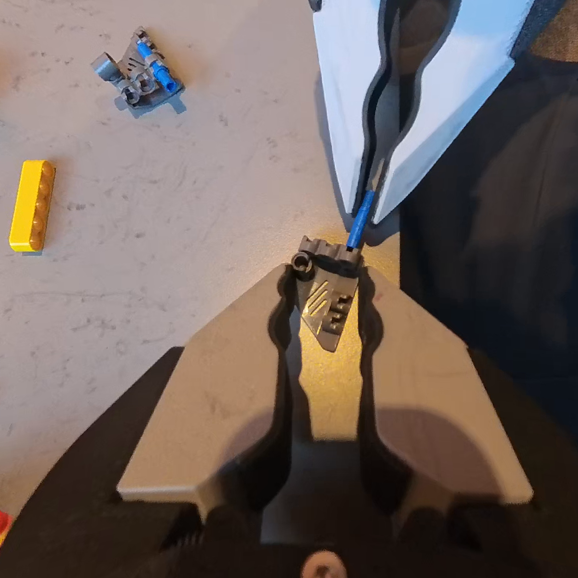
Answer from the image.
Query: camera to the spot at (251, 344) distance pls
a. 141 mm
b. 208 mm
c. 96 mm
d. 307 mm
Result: c. 96 mm
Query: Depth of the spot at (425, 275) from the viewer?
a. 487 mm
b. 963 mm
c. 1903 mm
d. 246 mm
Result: d. 246 mm
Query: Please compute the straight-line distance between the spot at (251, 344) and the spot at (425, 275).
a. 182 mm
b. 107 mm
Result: a. 182 mm
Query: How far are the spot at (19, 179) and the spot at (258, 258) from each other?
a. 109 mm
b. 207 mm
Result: a. 109 mm
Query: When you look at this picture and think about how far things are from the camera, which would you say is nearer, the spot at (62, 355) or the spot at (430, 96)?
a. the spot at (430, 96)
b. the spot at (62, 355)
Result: a. the spot at (430, 96)
